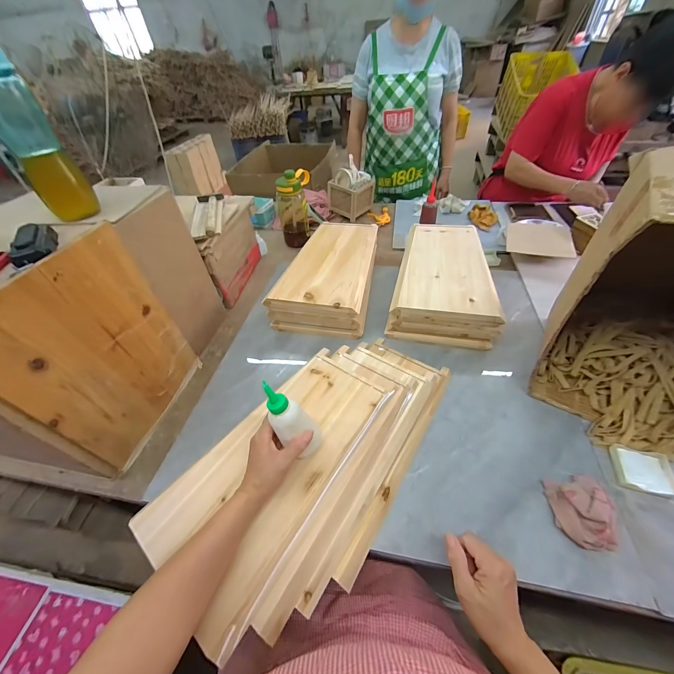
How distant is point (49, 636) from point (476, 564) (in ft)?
2.833

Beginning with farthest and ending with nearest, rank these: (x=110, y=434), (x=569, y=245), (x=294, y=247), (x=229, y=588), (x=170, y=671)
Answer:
(x=294, y=247) > (x=569, y=245) > (x=110, y=434) > (x=229, y=588) > (x=170, y=671)

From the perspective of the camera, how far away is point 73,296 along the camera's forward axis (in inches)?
17.68

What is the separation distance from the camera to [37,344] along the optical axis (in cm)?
41.2

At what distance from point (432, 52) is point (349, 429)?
1.441 m

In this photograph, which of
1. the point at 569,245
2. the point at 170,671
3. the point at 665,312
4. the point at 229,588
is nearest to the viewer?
the point at 170,671

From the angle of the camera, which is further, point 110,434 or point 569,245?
point 569,245

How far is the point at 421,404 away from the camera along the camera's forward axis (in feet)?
1.926

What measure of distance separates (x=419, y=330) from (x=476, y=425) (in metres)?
0.247

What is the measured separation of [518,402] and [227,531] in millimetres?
579

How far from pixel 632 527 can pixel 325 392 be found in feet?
1.728

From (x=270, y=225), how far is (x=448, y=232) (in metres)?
0.745

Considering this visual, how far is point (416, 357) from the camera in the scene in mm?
694

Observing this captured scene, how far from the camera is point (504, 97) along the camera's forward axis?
207.4cm

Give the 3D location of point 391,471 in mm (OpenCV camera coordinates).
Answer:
(96, 238, 514)

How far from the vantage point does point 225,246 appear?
2.785 feet

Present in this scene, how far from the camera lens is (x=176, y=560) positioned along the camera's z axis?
0.336 metres

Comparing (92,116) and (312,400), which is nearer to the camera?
(312,400)

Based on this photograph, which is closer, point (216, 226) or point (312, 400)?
point (312, 400)

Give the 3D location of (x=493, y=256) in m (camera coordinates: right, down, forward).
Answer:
(0.540, -0.277, 1.002)

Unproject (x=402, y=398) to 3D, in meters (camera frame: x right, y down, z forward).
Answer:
(0.130, 0.121, 0.574)

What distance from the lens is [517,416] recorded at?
0.581m

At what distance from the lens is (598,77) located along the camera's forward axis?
3.126ft
